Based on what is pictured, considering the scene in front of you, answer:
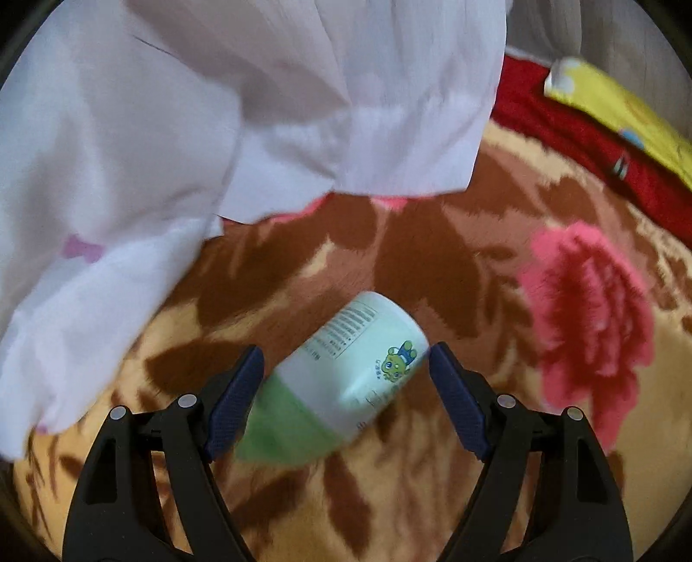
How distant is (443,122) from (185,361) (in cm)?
26.5

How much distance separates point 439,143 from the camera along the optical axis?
0.652 ft

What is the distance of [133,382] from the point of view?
0.122 m

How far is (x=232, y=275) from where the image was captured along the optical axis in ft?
0.551

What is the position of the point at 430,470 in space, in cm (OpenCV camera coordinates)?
(3.9, 9.1, 10.0)

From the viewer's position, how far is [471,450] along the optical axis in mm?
66

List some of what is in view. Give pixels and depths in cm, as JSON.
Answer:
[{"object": "small bottle", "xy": [347, 367], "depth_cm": 9.8}, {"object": "blanket", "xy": [454, 483], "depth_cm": 9.3}, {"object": "curtain", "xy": [215, 130], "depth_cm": 14.6}]

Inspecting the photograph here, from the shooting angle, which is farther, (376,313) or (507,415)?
(376,313)

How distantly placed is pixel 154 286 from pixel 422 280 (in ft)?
0.605

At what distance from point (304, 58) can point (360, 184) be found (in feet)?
0.372

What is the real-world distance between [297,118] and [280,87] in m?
0.030

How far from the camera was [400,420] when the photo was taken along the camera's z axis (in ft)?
0.387

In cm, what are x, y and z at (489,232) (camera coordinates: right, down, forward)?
(10.8, -3.7, 18.2)

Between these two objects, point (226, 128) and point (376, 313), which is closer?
point (376, 313)

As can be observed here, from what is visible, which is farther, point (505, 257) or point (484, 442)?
point (505, 257)

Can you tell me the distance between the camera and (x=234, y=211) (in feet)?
0.610

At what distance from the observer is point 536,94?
231mm

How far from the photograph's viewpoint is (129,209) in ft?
0.392
